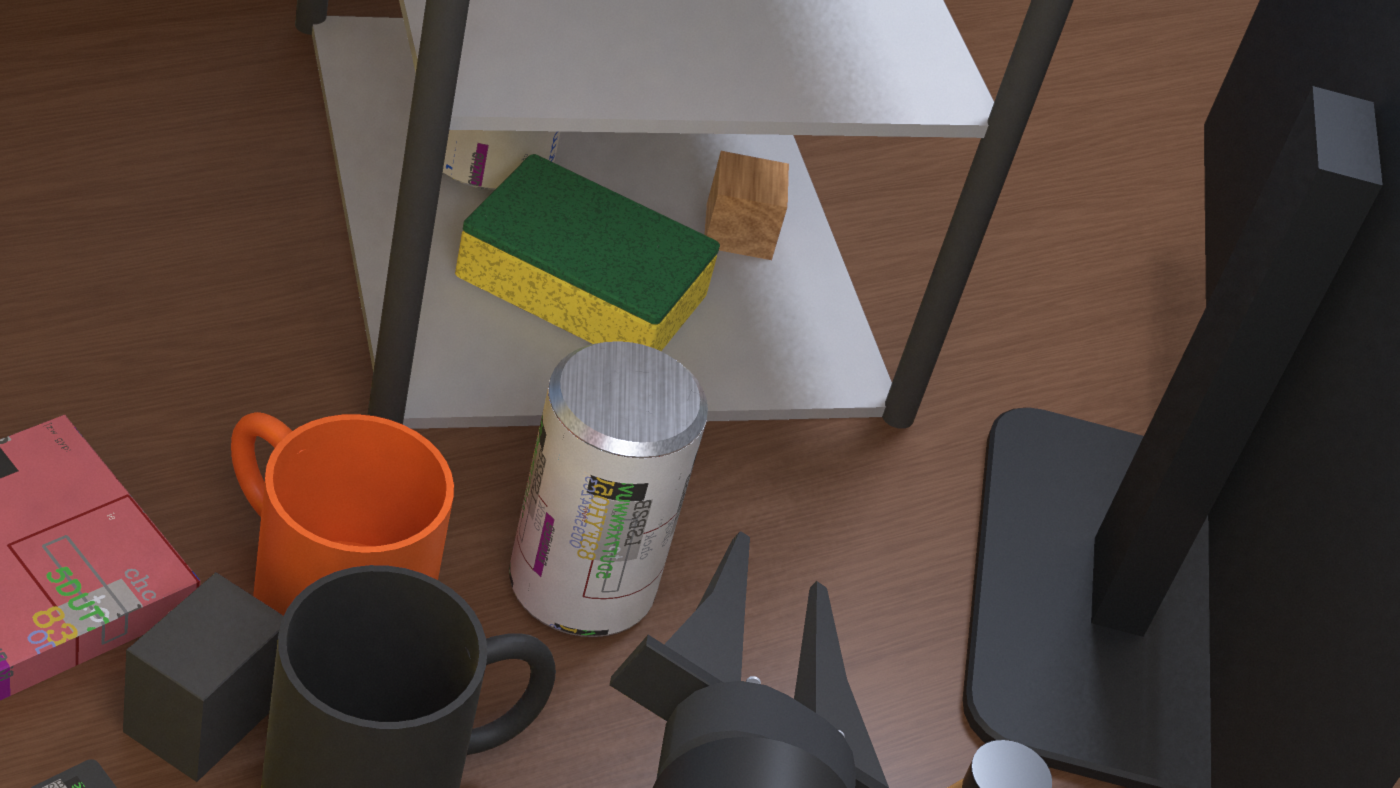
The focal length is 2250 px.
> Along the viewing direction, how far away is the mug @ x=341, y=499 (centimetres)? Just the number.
96.6
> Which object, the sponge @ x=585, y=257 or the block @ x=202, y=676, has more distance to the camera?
sponge
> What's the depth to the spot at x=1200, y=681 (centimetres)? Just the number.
102.1
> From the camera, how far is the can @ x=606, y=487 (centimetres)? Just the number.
91.0
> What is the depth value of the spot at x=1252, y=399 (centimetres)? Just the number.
92.9
